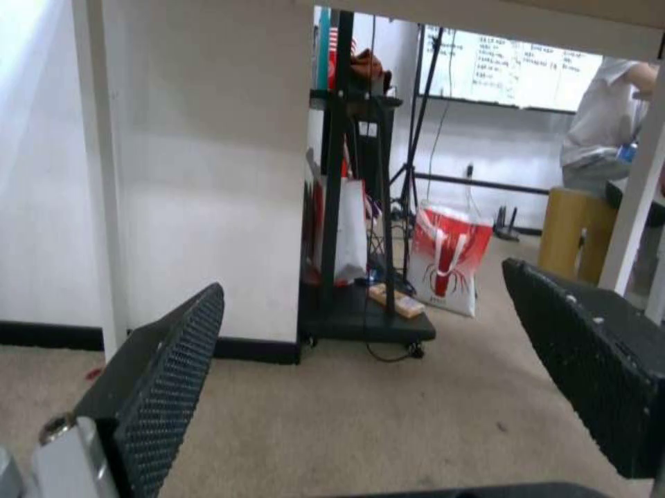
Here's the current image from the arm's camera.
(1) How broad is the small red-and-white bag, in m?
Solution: 0.27 metres
